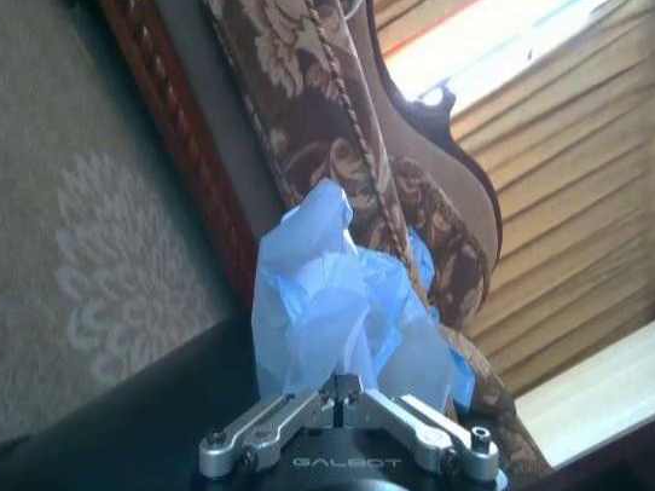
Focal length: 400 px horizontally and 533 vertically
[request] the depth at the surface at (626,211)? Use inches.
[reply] ~105.6 inches
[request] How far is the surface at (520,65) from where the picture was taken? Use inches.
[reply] ~89.0 inches
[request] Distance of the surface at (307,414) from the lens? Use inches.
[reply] ~6.0 inches
